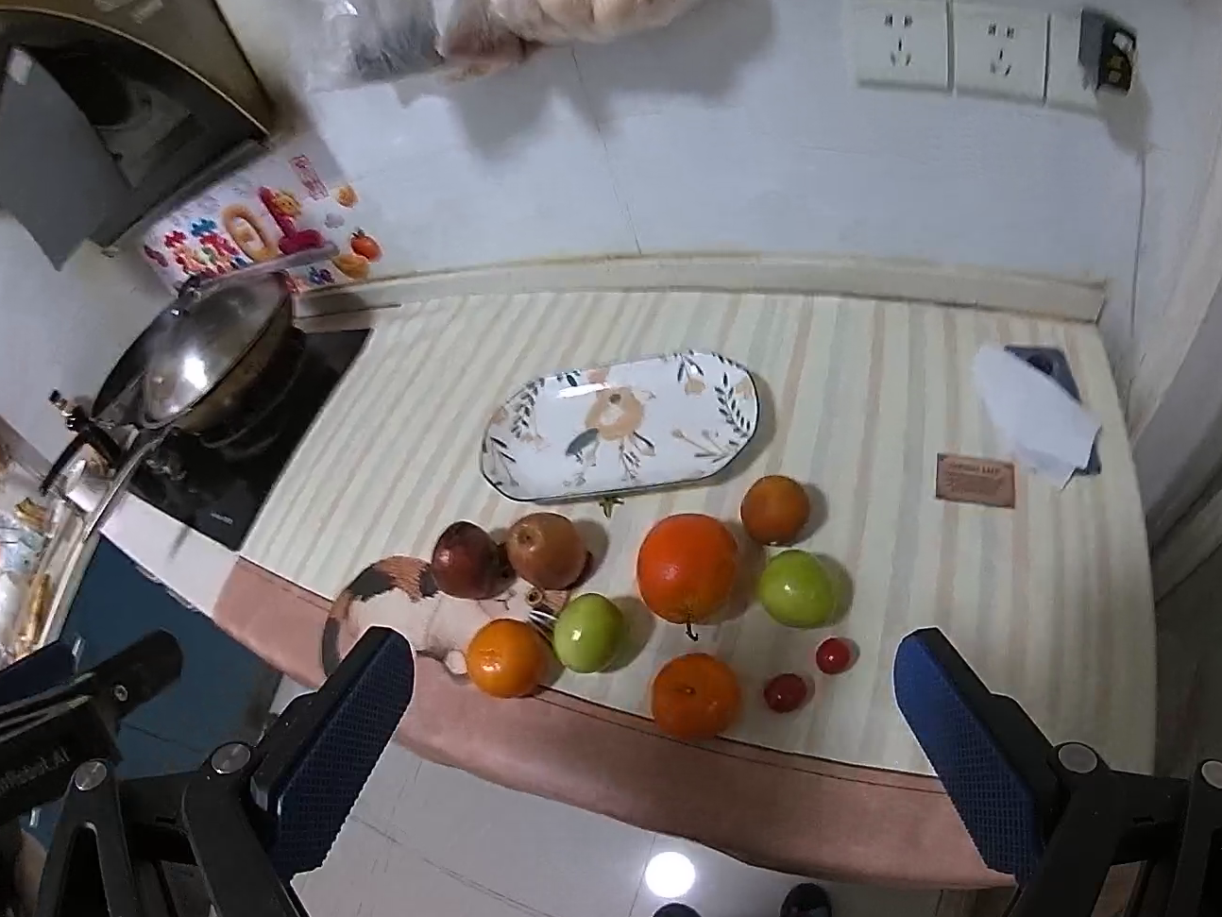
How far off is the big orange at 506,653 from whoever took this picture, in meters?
The camera sees the big orange at 506,653 at a depth of 0.415m.
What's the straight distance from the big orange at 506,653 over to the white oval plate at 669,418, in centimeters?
The distance separating the big orange at 506,653 and the white oval plate at 669,418 is roughly 26.5cm.
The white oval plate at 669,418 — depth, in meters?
From the viewpoint of this photo, the white oval plate at 669,418 is 0.557m away.
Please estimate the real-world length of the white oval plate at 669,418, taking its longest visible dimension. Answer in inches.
The physical length of the white oval plate at 669,418 comes to roughly 10.8in.
